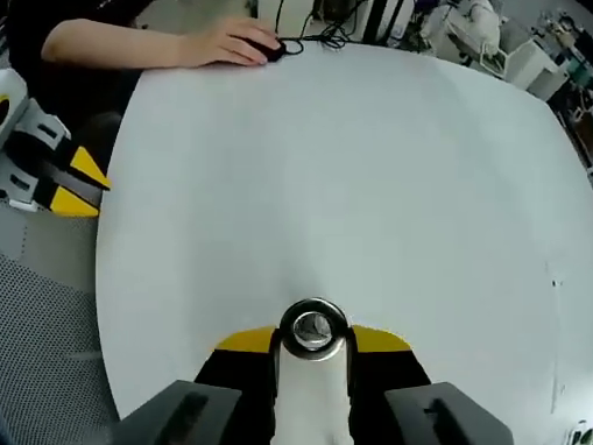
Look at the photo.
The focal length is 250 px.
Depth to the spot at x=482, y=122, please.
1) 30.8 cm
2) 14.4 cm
1) 30.8 cm
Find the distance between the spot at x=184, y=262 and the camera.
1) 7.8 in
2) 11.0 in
1) 7.8 in
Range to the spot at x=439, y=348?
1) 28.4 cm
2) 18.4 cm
2) 18.4 cm
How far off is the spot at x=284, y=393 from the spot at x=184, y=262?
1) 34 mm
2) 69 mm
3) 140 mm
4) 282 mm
3) 140 mm
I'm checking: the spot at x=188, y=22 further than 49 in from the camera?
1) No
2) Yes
2) Yes
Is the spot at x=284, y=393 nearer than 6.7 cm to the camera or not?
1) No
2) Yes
1) No
